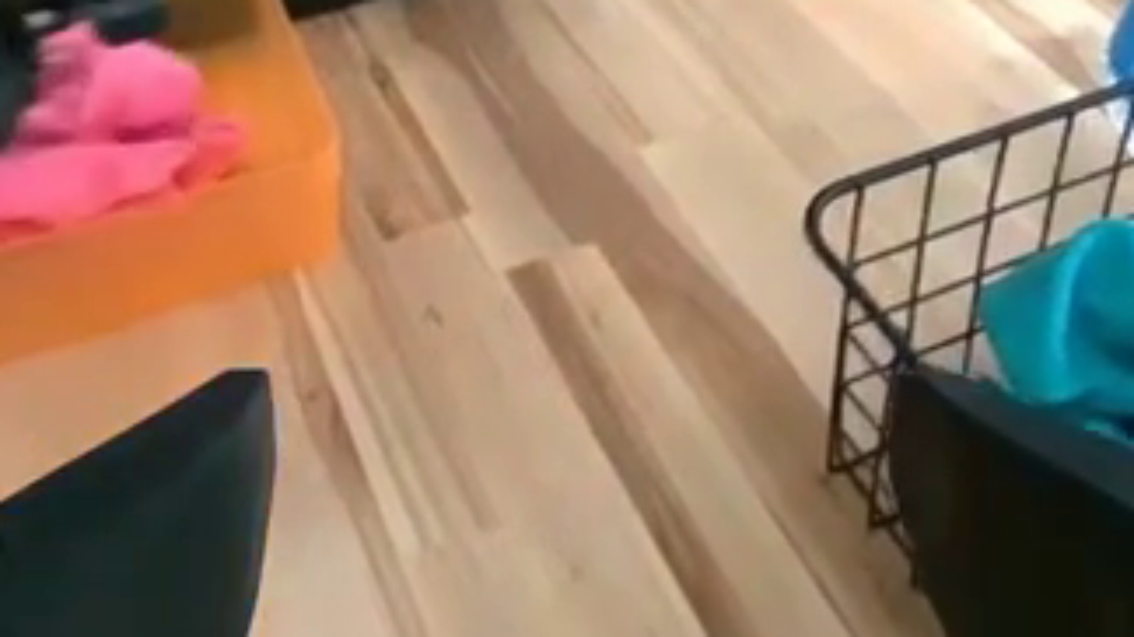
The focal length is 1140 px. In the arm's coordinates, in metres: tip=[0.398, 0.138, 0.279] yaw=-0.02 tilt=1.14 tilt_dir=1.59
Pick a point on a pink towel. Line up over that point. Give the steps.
Pink towel: at (68, 152)
Where the gripper would land: below the image
Error right in the image ≈ -0.205 m
Error up in the image ≈ 0.285 m
Image right, in the arm's axes = (cos(yaw), sin(yaw)) = (cos(-0.02), sin(-0.02)) = (1.000, -0.020)
Image up, in the arm's axes = (-sin(yaw), cos(yaw)) = (0.020, 1.000)
Move = error right · image right + error up · image up = -0.205 · (1.000, -0.020) + 0.285 · (0.020, 1.000) = (-0.199, 0.289) m
Goal = tip + move = (0.398, 0.138) + (-0.199, 0.289) = (0.199, 0.427) m
Length of the move = √((-0.199)² + 0.289²) = 0.351 m
Already lined up (within 0.02 m)? 0.351 ≥ 0.02, so no
